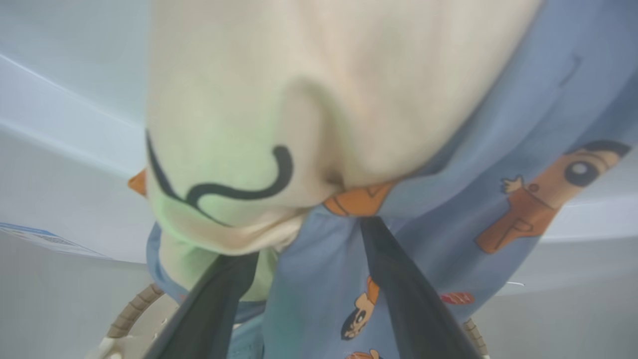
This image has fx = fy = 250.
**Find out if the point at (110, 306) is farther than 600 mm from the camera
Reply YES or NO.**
NO

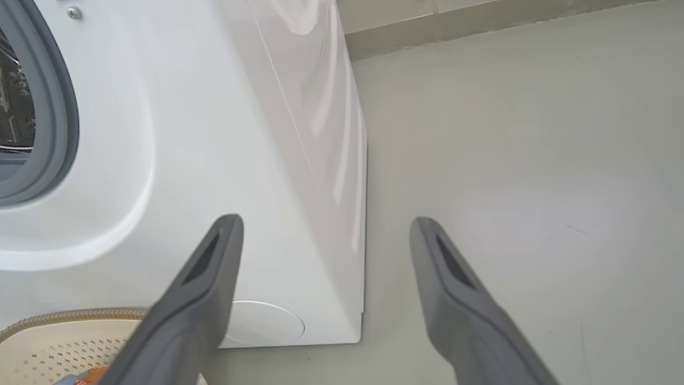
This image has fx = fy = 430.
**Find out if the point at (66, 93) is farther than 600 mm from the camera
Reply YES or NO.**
NO

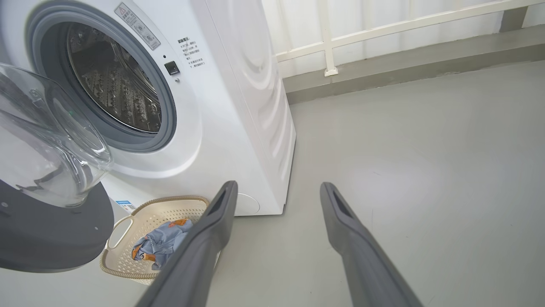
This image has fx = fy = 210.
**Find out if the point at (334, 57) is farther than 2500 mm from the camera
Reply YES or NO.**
NO

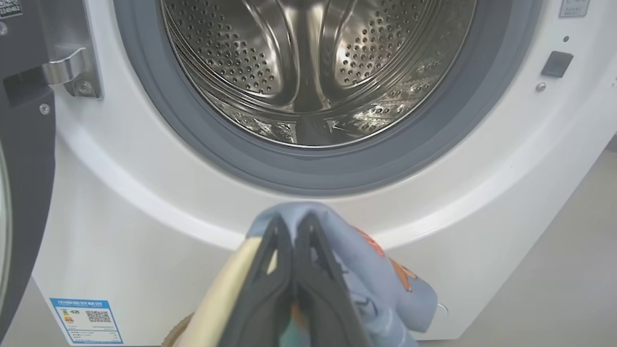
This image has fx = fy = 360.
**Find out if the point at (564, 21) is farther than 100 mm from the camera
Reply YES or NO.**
YES

